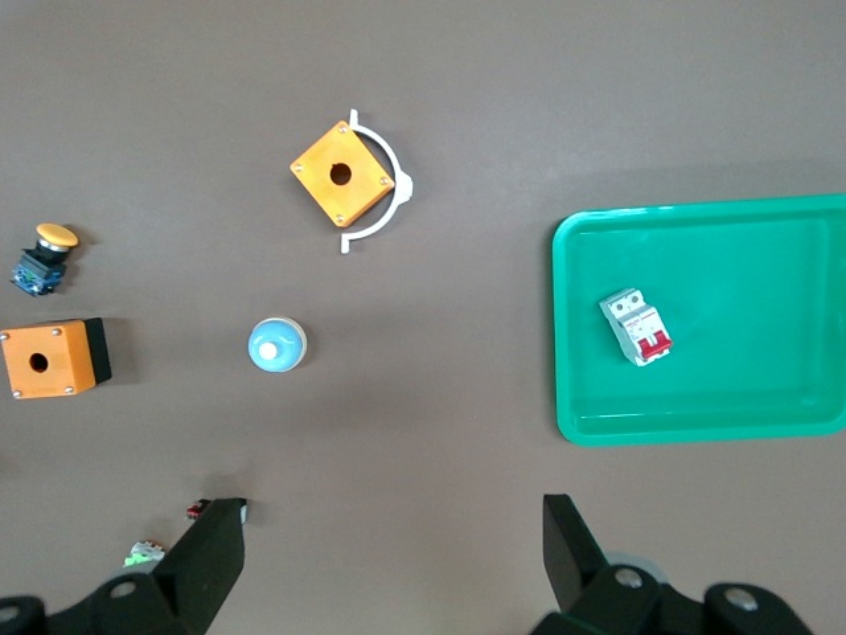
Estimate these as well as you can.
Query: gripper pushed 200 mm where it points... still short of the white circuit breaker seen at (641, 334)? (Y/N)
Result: Y
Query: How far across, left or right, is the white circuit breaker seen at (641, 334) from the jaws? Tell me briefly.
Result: Something like 231 mm right.
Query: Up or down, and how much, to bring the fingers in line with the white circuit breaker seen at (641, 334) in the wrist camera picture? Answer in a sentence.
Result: You need 5 mm up.
